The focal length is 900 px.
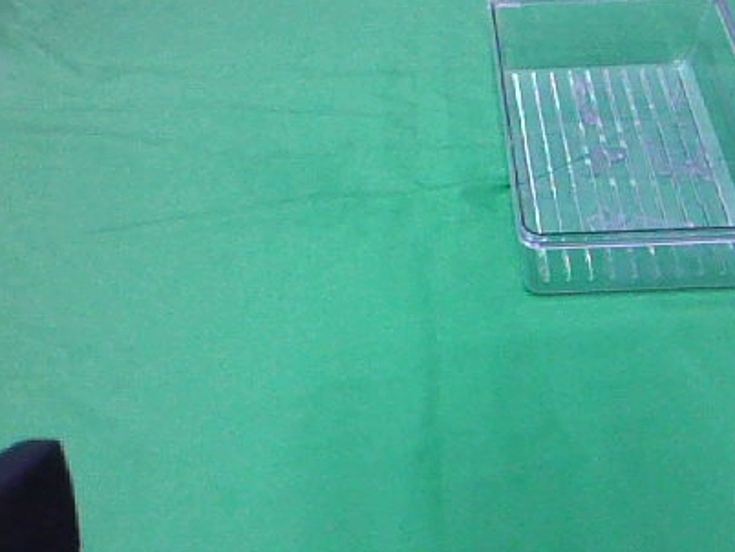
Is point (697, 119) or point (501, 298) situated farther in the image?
point (697, 119)

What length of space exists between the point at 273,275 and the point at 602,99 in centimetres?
22.3

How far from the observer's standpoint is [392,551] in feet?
1.207

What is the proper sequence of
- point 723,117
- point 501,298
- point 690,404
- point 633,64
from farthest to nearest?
point 633,64
point 723,117
point 501,298
point 690,404

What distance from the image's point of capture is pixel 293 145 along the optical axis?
1.699 feet

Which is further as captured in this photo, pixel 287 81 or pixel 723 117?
pixel 287 81

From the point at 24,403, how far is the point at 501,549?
0.223 metres

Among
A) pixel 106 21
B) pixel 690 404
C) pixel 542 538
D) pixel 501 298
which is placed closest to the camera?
pixel 542 538

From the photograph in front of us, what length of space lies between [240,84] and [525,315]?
0.237 meters

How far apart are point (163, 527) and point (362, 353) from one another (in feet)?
0.374

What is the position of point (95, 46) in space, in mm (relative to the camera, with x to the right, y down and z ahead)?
(-171, -145, 585)

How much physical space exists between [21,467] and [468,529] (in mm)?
285

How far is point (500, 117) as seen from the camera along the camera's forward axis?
1.701 feet

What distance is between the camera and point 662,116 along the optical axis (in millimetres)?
512

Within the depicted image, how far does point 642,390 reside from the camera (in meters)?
0.403

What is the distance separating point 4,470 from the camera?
10.9 centimetres

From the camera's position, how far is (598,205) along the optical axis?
0.473m

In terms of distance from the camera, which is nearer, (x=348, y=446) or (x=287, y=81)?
(x=348, y=446)

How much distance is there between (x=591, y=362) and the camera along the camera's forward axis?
0.414m

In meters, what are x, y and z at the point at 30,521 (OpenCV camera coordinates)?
(-0.039, 0.029, 0.111)

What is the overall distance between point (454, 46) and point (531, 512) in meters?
0.309

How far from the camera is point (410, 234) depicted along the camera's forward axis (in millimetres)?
470

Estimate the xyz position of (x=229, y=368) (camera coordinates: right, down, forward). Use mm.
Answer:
(-64, 43, 427)
